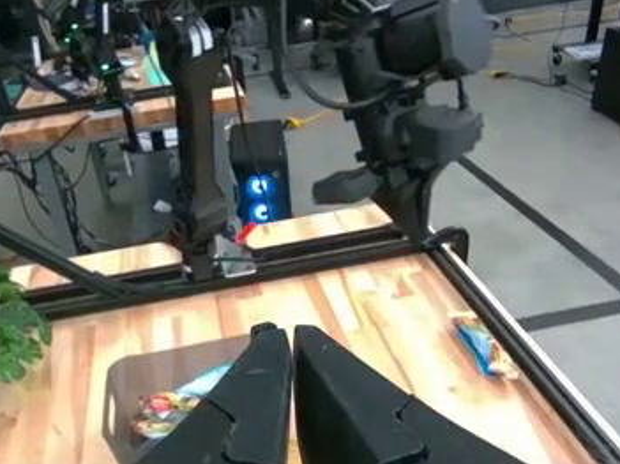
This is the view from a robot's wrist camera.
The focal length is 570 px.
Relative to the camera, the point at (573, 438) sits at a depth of 0.635 m.
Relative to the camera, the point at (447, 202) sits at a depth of 2.890 m.
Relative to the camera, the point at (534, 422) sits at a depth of 0.656 m.
